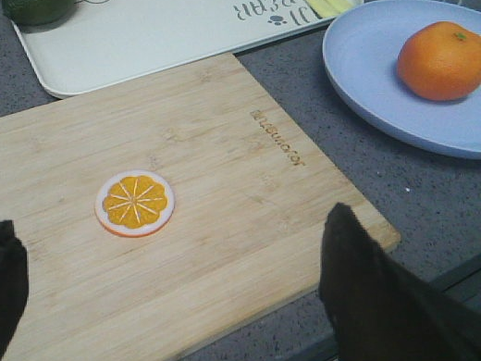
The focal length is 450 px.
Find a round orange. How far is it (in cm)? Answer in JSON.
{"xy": [438, 62], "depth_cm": 39.1}
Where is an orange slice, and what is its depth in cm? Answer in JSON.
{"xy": [134, 205], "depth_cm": 32.6}
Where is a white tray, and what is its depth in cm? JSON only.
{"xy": [151, 14], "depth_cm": 51.8}
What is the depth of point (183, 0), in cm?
53.8
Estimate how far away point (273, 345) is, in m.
0.281
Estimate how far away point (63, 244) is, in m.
0.307
